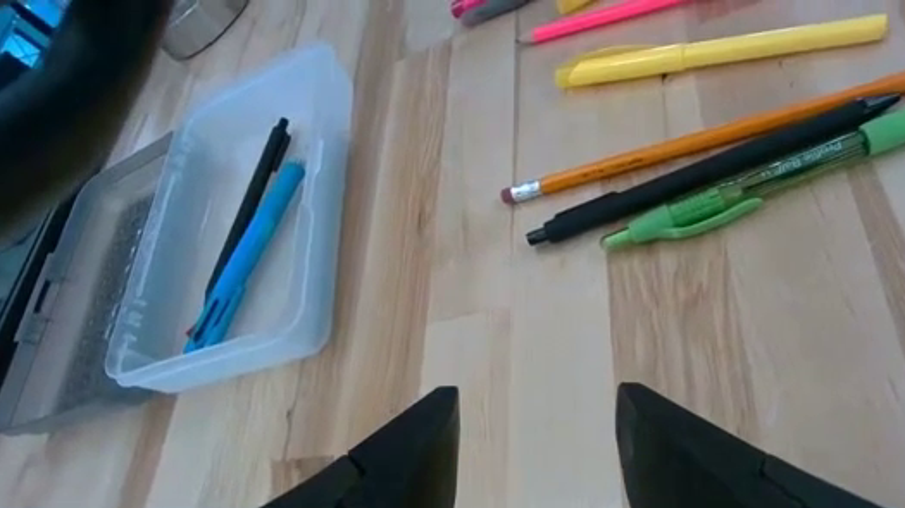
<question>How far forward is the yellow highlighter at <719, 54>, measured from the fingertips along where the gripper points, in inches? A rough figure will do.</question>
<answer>7 in.</answer>
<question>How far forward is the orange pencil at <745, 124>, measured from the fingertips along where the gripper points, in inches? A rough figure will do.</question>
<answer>5 in.</answer>
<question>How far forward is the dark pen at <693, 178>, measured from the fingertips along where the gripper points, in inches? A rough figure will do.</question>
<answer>5 in.</answer>
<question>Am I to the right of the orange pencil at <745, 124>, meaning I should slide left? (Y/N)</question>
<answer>N.</answer>
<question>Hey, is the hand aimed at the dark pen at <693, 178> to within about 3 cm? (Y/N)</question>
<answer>N.</answer>
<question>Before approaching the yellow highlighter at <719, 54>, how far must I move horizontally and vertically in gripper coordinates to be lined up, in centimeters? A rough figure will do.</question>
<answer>Right 9 cm and up 8 cm.</answer>
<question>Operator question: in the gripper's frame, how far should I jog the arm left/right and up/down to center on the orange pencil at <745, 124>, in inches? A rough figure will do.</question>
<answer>Right 4 in and up 2 in.</answer>
